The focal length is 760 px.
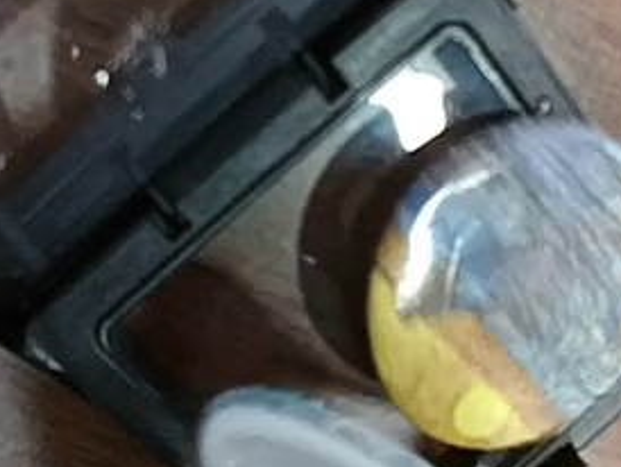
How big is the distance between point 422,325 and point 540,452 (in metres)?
0.033

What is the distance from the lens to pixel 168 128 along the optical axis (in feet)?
0.269

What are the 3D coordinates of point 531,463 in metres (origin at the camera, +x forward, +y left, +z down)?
(0.101, -0.031, 0.033)

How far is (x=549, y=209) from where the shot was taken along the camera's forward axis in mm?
82

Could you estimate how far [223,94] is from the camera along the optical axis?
83mm

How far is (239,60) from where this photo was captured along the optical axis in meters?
0.082

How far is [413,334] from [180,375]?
29 mm

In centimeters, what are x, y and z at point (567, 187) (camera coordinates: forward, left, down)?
(8.2, -2.9, -0.5)

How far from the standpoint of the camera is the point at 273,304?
3.59 inches

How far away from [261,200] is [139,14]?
26 mm

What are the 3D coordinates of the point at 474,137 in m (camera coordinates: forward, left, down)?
(0.084, -0.018, -0.011)

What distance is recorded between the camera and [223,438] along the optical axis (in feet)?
0.285

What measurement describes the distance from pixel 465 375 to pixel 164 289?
0.119 ft

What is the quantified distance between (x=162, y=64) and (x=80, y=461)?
0.186 ft

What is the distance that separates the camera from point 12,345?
0.267ft

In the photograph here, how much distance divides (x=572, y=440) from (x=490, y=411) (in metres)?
0.021

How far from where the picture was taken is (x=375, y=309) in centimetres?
8.4

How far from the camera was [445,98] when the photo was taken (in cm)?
8.6
